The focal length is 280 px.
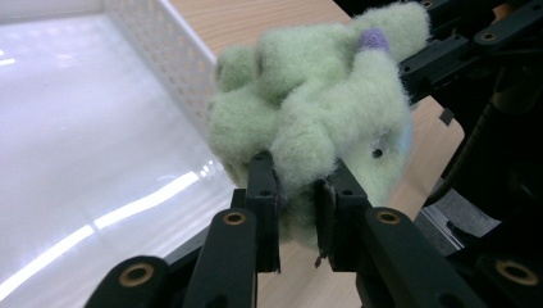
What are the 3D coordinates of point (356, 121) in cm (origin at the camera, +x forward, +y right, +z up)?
(10.3, 3.2, 1.2)

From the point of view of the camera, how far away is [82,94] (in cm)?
24.5

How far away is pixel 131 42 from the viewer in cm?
29.0

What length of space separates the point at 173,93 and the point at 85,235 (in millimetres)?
146

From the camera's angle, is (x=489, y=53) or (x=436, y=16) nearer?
(x=489, y=53)

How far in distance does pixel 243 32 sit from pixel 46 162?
0.277m

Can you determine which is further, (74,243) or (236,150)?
(74,243)

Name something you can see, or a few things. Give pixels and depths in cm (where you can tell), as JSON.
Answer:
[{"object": "basket", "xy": [173, 63], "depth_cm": 25.2}, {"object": "plush toy", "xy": [313, 116]}]

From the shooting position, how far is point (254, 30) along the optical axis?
394 mm

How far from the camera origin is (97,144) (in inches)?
9.04

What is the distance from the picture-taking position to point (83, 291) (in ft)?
0.589

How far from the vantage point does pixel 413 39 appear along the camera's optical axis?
0.127 meters

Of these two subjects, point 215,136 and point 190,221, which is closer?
point 215,136

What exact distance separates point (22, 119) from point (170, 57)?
0.411 feet

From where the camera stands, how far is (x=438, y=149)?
0.424 metres

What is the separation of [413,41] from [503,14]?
0.076 meters

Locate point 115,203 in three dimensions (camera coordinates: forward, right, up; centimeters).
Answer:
(21.3, -12.0, -3.8)

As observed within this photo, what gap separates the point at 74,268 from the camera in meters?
0.184
